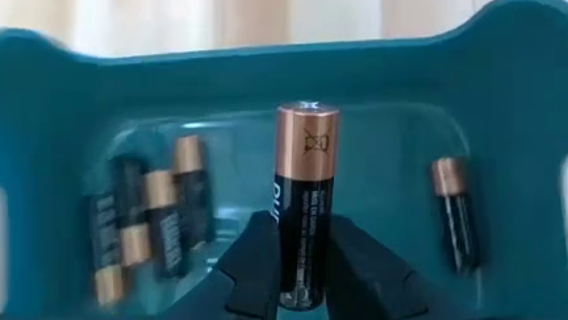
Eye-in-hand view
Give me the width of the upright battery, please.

0.013 m

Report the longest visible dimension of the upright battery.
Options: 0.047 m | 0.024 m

0.047 m

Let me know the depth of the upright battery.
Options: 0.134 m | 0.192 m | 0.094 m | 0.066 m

0.094 m

